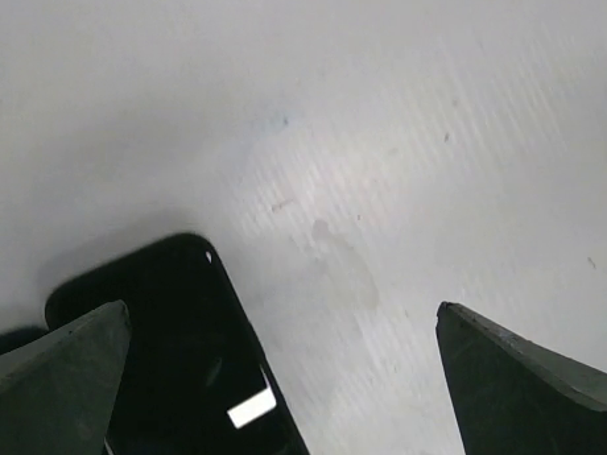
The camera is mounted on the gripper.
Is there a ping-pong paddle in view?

No, there isn't one.

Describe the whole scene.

A pale, scuffed surface with small marks and a faint stain fills most of the view. A flat black object with rounded corners and a small white rectangle on it lies at the lower left, partly cut off by the edge of the photo. Two dark gripper fingers reach in from the lower left and lower right.

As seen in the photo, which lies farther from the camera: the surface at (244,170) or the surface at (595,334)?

The surface at (595,334).

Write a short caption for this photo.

Gripper above a scuffed pale surface

